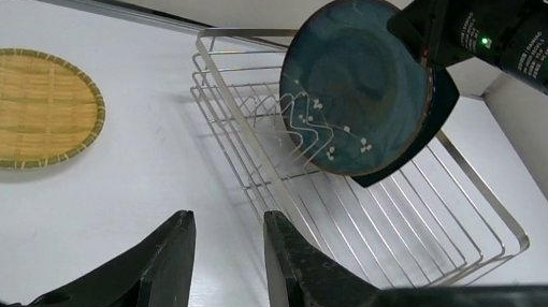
- If you guide a person sharing the camera's view toward the yellow-brown woven-look plate near (15, 108) by clock directions, with 12 straight ahead, is it closer to 3 o'clock or 9 o'clock?
- 9 o'clock
- If this photo were printed across a two-page spread, which page would the blue floral-rimmed plate near (359, 101) be on, left or right?
- right
